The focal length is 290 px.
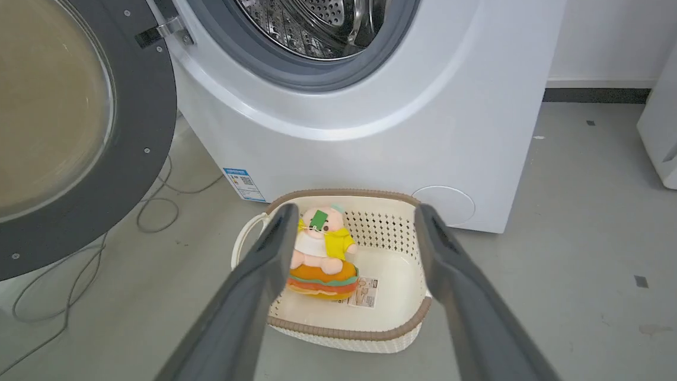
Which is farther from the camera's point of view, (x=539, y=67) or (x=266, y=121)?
(x=266, y=121)

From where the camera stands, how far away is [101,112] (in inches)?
16.02

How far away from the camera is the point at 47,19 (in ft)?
1.108

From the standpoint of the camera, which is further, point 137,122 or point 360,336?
point 137,122

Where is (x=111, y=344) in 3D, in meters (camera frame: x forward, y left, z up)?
(0.590, 0.464, -0.315)

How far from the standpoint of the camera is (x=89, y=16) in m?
0.361

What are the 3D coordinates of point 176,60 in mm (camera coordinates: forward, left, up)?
(495, 270, 217)

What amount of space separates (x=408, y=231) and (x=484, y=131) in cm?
21.2

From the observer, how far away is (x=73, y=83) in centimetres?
38.1

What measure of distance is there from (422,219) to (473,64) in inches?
12.05

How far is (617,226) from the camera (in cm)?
50.8

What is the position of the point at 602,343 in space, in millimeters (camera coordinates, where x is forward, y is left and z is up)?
(394, -385, -224)

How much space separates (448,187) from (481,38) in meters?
0.236

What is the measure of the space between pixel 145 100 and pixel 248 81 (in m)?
0.155

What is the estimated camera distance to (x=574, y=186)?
591 mm

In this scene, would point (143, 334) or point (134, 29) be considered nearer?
point (134, 29)

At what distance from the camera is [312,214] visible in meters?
0.517

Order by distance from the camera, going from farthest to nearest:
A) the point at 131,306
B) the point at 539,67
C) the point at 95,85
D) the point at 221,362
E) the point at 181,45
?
1. the point at 131,306
2. the point at 181,45
3. the point at 95,85
4. the point at 539,67
5. the point at 221,362

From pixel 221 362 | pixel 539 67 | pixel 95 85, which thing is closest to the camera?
pixel 221 362

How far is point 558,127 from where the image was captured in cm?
72.2

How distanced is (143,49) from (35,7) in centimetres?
11.7

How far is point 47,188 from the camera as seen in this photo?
0.392 metres

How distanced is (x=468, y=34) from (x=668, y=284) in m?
0.512
